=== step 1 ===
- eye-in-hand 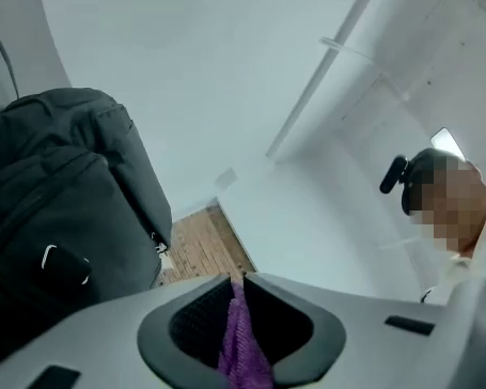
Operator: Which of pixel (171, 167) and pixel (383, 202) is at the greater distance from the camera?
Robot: pixel (383, 202)
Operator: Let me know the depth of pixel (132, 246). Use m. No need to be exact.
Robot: 0.18
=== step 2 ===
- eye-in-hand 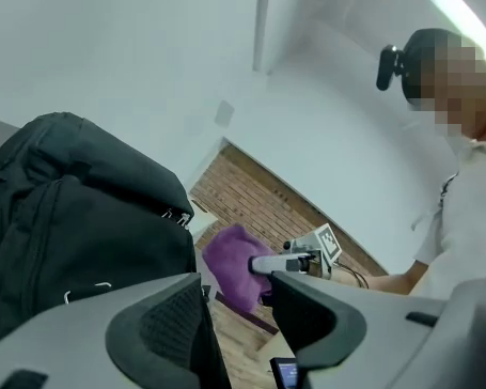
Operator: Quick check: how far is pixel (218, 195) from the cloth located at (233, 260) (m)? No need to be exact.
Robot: 1.47
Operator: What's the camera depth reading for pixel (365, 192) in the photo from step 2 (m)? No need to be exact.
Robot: 1.53
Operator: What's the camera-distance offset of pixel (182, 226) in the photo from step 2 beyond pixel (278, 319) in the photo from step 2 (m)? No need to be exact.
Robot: 0.19
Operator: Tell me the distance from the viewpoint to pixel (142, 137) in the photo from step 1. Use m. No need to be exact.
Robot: 0.74
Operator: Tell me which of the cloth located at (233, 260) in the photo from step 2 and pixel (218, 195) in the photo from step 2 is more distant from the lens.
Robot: pixel (218, 195) in the photo from step 2
